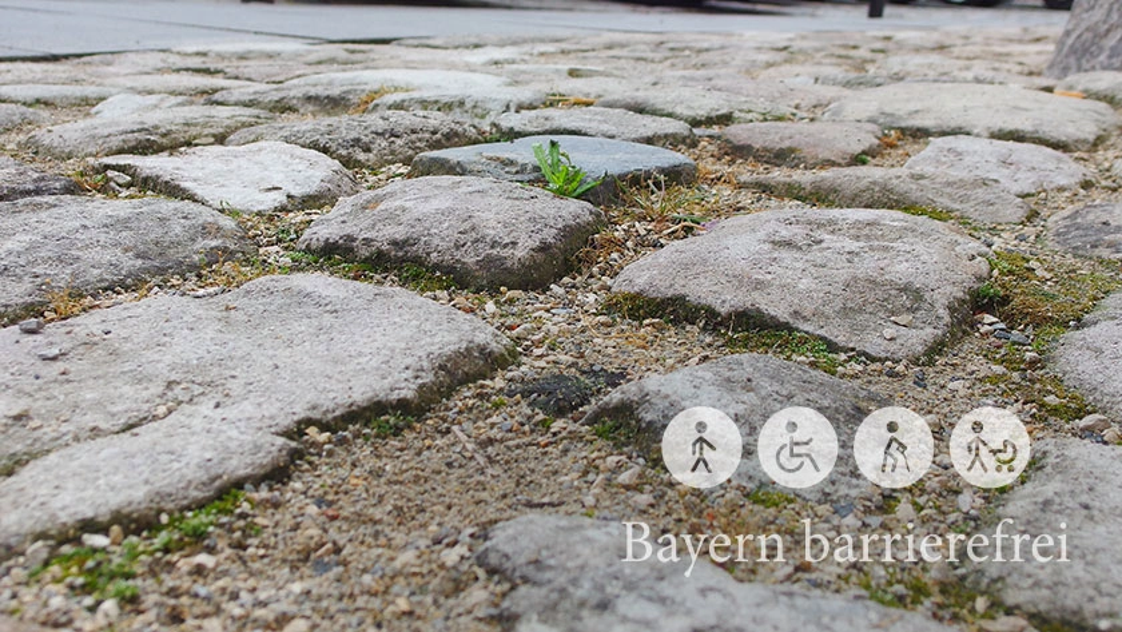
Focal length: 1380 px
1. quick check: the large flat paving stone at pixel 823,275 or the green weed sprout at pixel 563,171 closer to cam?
the large flat paving stone
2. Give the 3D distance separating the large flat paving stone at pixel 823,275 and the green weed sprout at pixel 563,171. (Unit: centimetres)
around 14.3 centimetres
